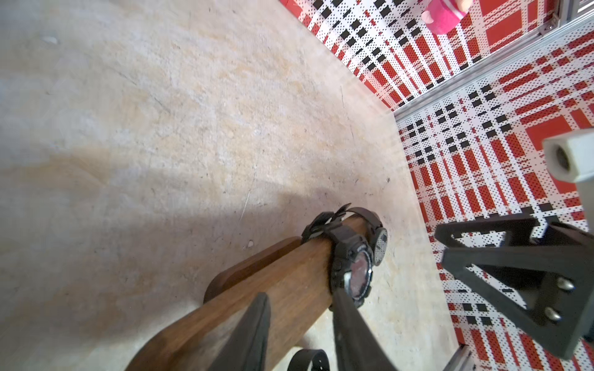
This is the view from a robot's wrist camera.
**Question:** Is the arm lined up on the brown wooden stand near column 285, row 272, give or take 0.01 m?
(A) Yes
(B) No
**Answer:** B

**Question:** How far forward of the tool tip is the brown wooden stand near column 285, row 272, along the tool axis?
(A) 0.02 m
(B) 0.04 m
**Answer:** B

